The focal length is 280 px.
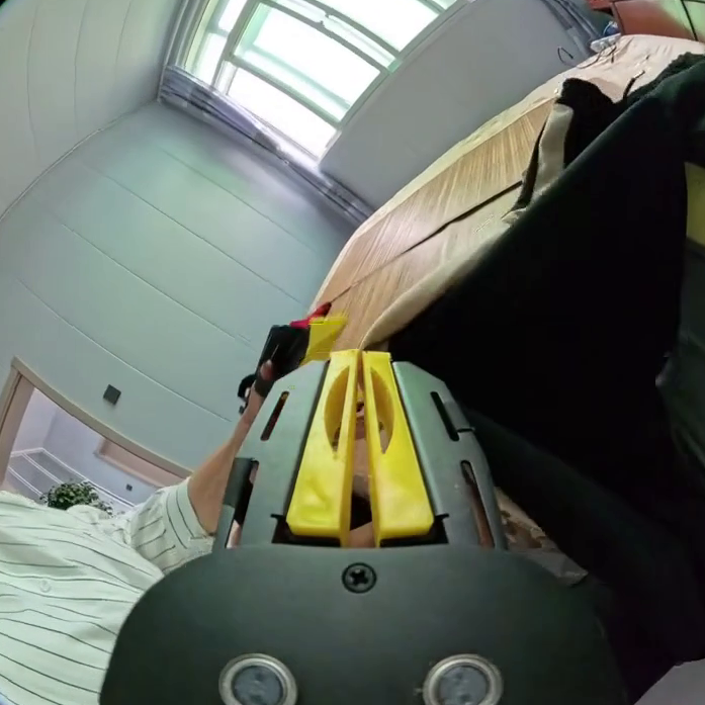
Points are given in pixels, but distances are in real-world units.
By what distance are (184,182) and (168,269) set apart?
1.034 m

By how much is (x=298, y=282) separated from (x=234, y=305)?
0.735m

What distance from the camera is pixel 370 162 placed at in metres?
2.601

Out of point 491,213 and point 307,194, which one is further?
point 307,194

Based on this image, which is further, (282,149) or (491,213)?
(282,149)

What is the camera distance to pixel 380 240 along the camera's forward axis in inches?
60.41

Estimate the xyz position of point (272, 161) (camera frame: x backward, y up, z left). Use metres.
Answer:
(-2.862, 2.274, 0.967)

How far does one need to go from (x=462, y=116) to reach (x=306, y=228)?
6.541ft

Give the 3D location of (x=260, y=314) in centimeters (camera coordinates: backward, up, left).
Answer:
(-252.4, 36.0, 85.3)

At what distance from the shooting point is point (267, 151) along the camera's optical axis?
2.743m

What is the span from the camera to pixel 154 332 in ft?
6.356

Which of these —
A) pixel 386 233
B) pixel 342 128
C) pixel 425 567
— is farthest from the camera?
pixel 342 128

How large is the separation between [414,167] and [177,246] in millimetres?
2382

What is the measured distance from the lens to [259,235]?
268.8cm

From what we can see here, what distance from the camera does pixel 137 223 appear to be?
1965 millimetres

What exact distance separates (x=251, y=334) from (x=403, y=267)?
5.777 feet

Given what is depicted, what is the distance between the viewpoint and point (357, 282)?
4.642 ft

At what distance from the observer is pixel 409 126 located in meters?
2.135

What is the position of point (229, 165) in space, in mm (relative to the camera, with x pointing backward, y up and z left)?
(-2622, 2107, 1403)

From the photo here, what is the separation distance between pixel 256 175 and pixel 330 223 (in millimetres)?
1057

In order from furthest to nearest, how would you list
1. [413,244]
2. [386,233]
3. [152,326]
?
[152,326] > [386,233] > [413,244]

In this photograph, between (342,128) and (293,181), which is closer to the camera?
(342,128)

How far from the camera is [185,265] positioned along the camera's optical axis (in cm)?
218.9
